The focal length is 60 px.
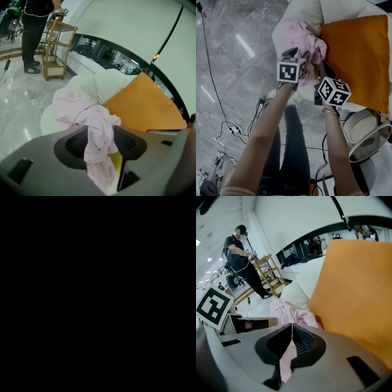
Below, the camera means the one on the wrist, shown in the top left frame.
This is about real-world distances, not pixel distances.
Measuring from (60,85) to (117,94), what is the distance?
71.3 centimetres

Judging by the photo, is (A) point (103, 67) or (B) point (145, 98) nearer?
(B) point (145, 98)

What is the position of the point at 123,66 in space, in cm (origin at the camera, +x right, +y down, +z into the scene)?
(26.5, -33.7, 54.2)

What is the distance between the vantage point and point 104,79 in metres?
0.36

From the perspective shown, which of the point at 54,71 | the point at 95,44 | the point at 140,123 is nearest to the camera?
the point at 140,123

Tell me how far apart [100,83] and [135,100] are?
0.22 metres

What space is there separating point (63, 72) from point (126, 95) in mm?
831

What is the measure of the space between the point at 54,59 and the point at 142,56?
1502 millimetres

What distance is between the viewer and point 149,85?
24.1 cm

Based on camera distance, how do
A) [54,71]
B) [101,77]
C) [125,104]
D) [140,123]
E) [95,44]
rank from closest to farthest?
[140,123] < [125,104] < [101,77] < [54,71] < [95,44]

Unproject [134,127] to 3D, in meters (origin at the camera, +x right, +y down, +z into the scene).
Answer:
(0.165, 0.134, 0.215)

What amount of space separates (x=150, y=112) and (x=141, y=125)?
0.248ft

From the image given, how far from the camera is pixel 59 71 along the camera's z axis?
66.0 cm

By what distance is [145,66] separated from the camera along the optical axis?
0.66m

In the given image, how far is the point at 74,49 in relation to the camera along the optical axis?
2.515 ft

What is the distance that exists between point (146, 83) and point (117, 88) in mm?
178

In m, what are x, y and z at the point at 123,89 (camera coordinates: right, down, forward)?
(0.143, -0.047, 0.310)

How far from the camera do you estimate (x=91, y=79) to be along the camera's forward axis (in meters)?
0.34

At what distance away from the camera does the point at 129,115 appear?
0.24m

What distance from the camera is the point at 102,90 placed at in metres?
0.36

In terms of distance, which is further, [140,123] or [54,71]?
[54,71]

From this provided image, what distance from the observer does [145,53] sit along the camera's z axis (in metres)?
0.44
